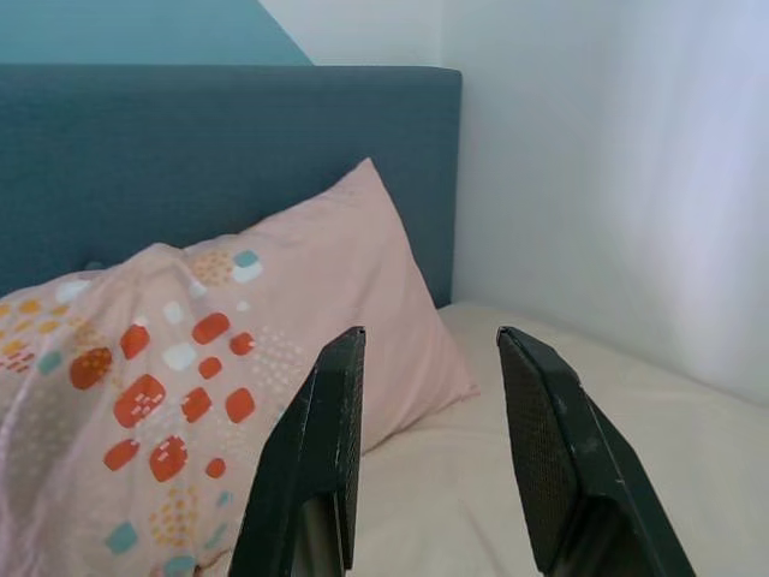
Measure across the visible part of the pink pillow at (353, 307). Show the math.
Physical size ≈ 33.3 cm
Endpoints: (298, 204), (413, 419)
Size in the image = √((413 − 298)² + (419 − 204)²) = 244 px
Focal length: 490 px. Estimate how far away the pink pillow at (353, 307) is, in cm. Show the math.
Depth = focal length × physical size ÷ size in the image = 490 × 33.3 ÷ 244 = 66.9 cm
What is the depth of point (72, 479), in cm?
41.2
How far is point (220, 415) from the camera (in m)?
0.484
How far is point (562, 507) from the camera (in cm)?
7.2
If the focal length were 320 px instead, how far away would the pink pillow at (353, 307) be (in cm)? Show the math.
Depth = focal length × physical size ÷ size in the image = 320 × 33.3 ÷ 244 = 43.7 cm
